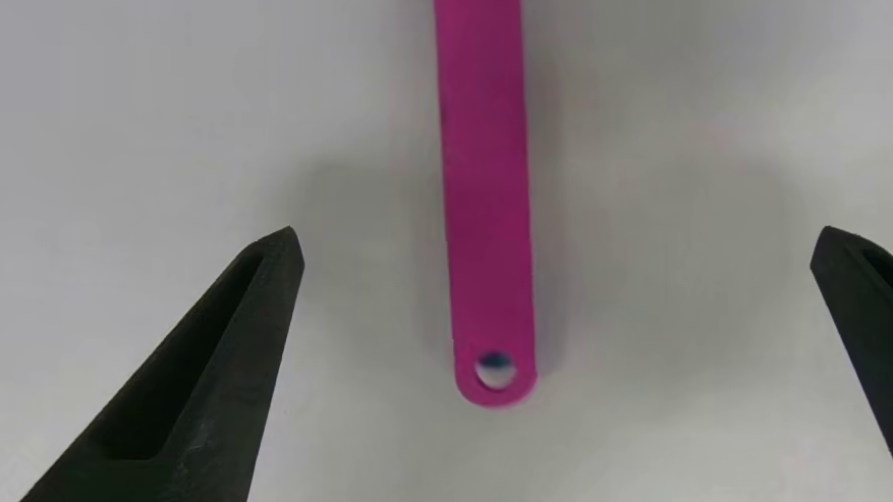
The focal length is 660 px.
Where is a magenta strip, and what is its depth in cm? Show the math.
Pixel: (483, 161)
Edges: (442, 162), (528, 158)
Span in the image = √((528 - 442)² + (162 - 158)²) = 86 px
Physical span ≈ 2.0 cm
Depth = focal length × physical span / span in the image = 660 × 2.0 / 86 = 15.3 cm
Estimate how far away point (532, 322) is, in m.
0.160
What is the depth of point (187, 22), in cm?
16.3
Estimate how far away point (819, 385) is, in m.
0.169
